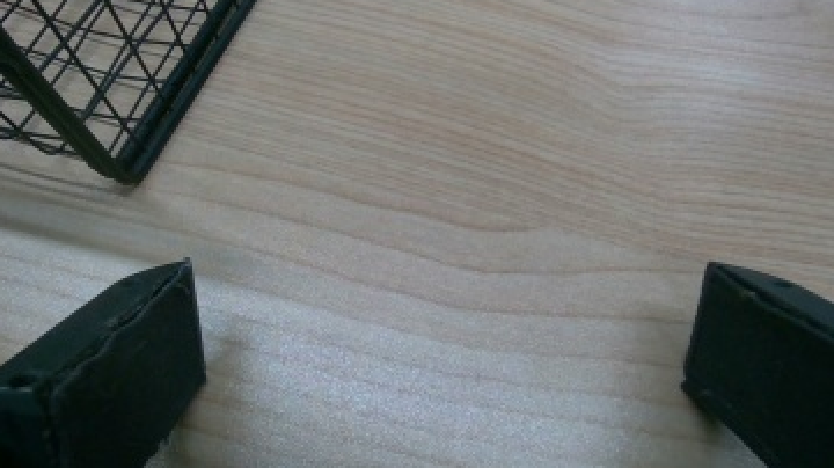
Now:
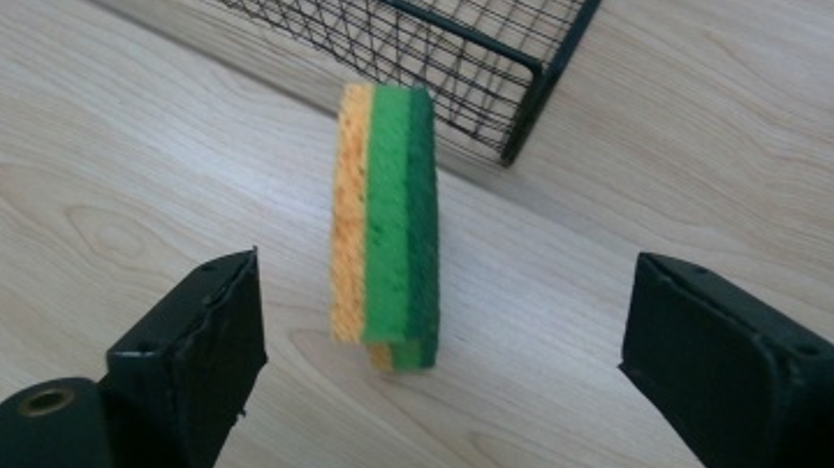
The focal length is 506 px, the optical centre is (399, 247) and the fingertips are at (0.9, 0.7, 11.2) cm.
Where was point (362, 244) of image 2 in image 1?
out of view
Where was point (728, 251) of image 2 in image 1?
[599, 267]
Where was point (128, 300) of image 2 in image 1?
out of view
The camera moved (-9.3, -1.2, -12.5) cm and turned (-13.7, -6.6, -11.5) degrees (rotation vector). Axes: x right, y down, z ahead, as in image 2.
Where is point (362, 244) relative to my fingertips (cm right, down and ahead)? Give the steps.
Same point in image 1: out of view, so can't triangulate
Depth by eye ≈ 12.8 cm
Right of the camera = (x − centre x) × depth / focal length = (362 − 399) × 12.8 / 506 = -0.9 cm
Down from the camera = (y − centre y) × depth / focal length = (244 − 247) × 12.8 / 506 = -0.1 cm
From the fingertips = (right, down, depth) − fingertips = (-0.9, -0.1, 12.8) − (0.9, 0.7, 11.2) = (-1.8, -0.8, 1.6) cm
Would closing now pinch that exact spot? no
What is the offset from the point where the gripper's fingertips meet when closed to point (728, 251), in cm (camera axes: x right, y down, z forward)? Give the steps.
Same point in image 1: (599, 267)
Lens distortion: small
Without the rotation = (599, 267) rotated by (13.7, 6.6, 11.5) degrees = (676, 192)
Parallax in y = 192 − 251 = -59 px
Pixels from centre = 192 − 247 = -55 px
Depth = (focal length × move down − pixels from centre × move ahead) / parallax = (506 × (-1.2) − (-55) × (-12.5)) / (-59) = (-607.2 − 687.5) / (-59) = -1294.7 / (-59) = 21.9 cm
Right of the camera = (x − centre x) × depth / focal length = (728 − 399) × 21.9 / 506 = 14.2 cm
Down from the camera = (y − centre y) × depth / focal length = (251 − 247) × 21.9 / 506 = 0.2 cm
From the fingertips = (right, down, depth) − fingertips = (14.2, 0.2, 21.9) − (0.9, 0.7, 11.2) = (13.3, -0.5, 10.7) cm
Would closing now pinch that exact spot? no
